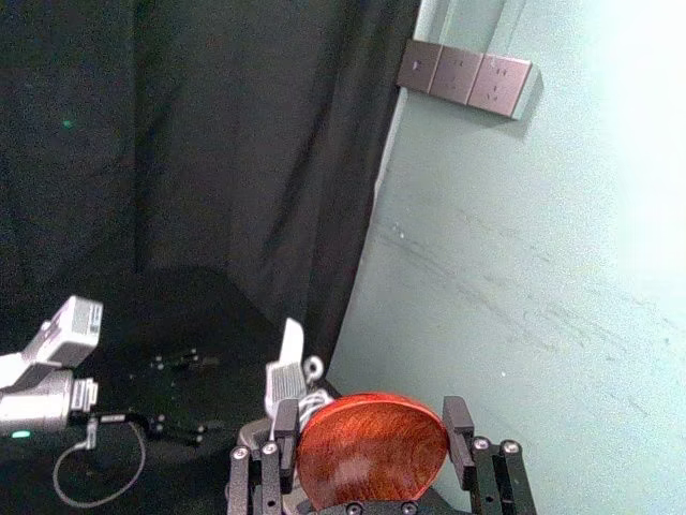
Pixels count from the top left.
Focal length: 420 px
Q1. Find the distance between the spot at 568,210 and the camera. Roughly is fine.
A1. About 0.69 meters.

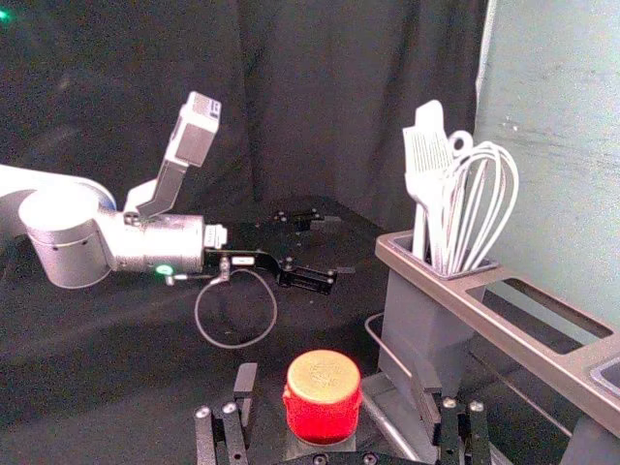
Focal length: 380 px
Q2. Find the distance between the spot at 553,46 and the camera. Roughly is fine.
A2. About 0.68 meters.

